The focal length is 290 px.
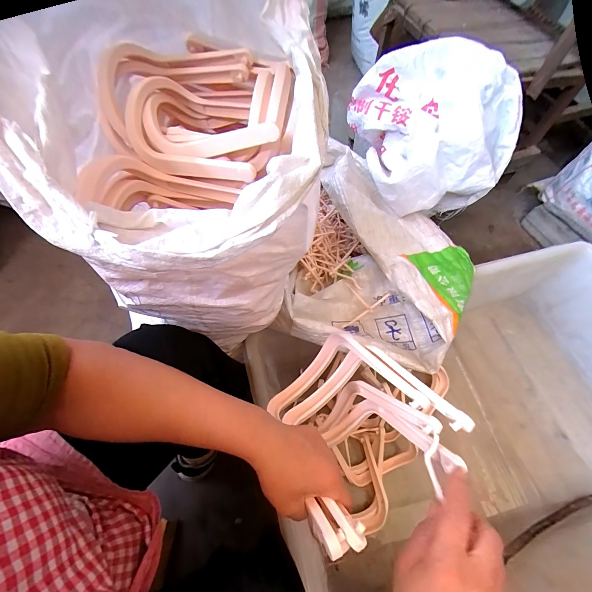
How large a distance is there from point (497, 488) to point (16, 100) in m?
1.006

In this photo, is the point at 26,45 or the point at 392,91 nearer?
the point at 26,45

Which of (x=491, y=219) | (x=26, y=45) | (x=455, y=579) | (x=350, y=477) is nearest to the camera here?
(x=455, y=579)

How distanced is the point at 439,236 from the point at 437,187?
0.111 m

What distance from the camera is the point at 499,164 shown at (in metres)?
0.701

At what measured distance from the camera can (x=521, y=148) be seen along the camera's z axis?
0.912 meters

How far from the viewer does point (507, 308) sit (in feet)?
2.741

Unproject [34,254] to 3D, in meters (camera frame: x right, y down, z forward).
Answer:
(-0.897, -0.141, 0.981)

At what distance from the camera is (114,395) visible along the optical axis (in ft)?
0.854

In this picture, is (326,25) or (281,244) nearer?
(281,244)

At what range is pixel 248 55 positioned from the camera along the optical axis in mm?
411

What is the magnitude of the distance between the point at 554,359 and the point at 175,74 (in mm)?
1077

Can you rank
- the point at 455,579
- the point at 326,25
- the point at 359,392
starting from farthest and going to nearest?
the point at 326,25 > the point at 359,392 > the point at 455,579

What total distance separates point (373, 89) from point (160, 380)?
0.797 meters

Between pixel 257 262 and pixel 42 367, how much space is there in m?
0.204

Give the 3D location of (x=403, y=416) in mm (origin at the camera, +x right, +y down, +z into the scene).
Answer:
(141, 158, 375)

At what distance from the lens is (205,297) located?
33.5 cm

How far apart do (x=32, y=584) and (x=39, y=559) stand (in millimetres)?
13

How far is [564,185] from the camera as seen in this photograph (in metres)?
0.814

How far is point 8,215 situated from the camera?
1.043 metres

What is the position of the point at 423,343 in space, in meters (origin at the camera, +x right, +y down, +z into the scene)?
(0.249, 0.092, 0.558)

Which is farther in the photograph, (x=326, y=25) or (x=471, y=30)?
(x=326, y=25)

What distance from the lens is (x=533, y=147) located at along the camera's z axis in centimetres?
89.9
